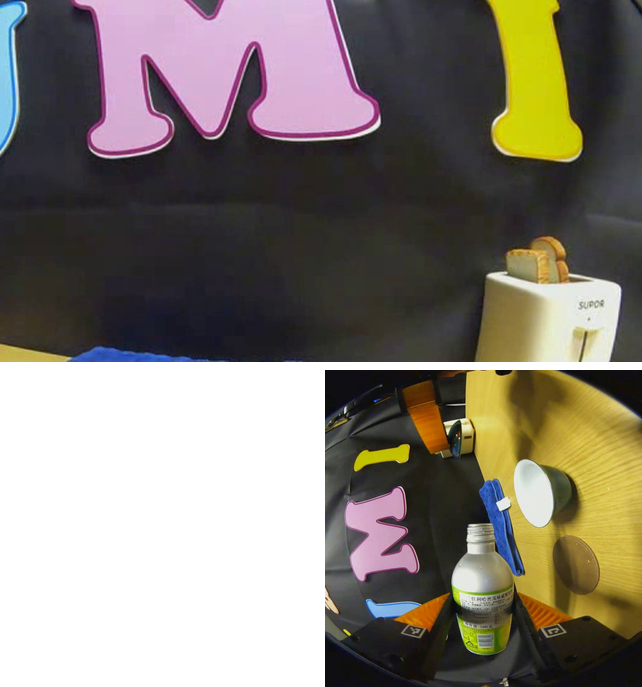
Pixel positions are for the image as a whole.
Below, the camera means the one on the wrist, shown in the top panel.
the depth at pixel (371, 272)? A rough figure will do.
Around 48 cm

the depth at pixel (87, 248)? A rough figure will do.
Around 47 cm

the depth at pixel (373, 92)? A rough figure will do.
Around 46 cm

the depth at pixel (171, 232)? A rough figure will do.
Around 47 cm

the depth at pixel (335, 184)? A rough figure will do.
Around 47 cm

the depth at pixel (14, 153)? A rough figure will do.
Around 45 cm

